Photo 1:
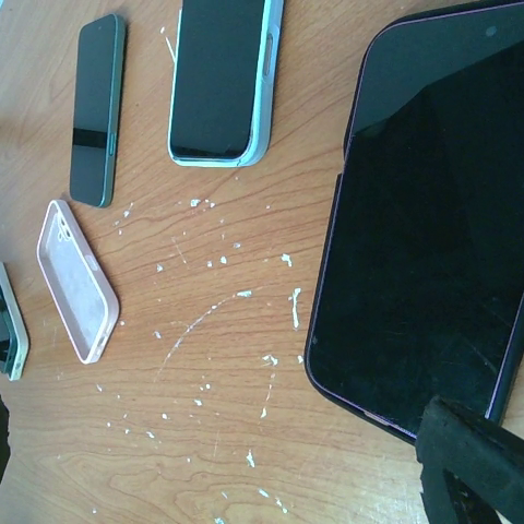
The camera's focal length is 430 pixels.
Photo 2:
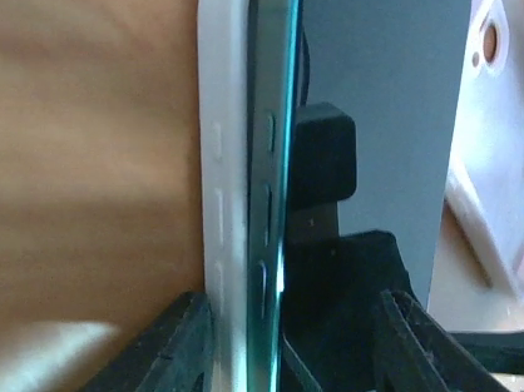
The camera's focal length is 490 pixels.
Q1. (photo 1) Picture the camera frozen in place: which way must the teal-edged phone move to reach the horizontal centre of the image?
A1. right

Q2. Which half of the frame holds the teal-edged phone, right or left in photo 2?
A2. right

